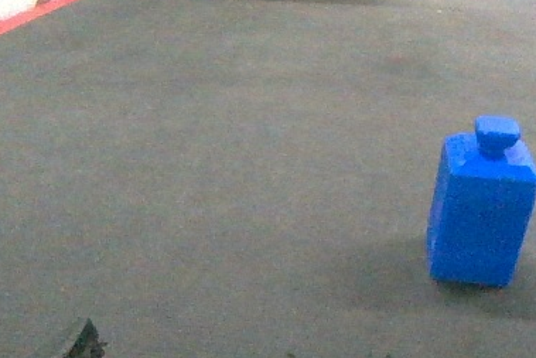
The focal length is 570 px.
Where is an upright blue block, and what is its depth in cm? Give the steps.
Pixel: (482, 205)
Edge pixels: (467, 283), (501, 116)
Size in pixels = sqrt((501 - 467)^2 + (283 - 116)^2) = 170 px
Actual size: about 9.4 cm
Distance from the camera = focal length * actual size / size in pixels = 570 * 9.4 / 170 = 31.5 cm
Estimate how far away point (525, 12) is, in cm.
102.2
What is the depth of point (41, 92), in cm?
57.4
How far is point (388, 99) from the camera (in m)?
0.588
